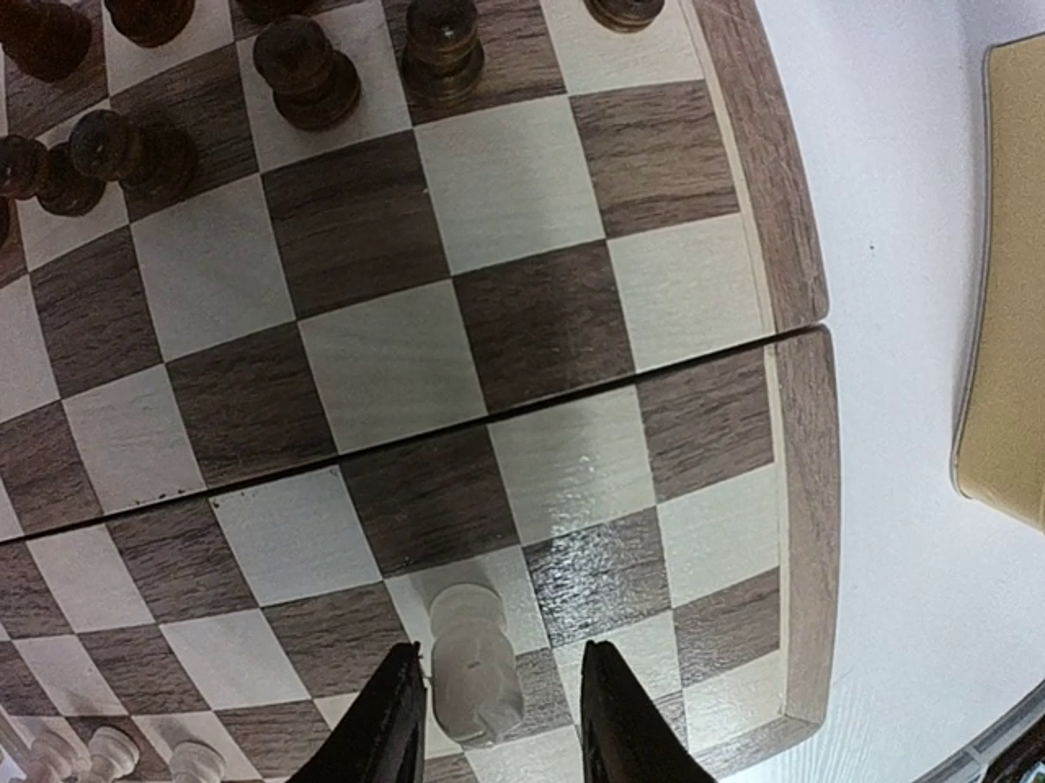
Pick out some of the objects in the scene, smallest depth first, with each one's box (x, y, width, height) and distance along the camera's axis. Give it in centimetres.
brown chess piece: [402, 0, 83, 106], 7.7 cm
brown chess piece: [253, 16, 108, 114], 7.8 cm
brown chess piece: [69, 109, 129, 92], 8.2 cm
white chess piece: [429, 584, 95, 163], 8.3 cm
wooden chess board: [0, 0, 838, 783], 10.6 cm
white chess piece: [78, 726, 62, 57], 10.7 cm

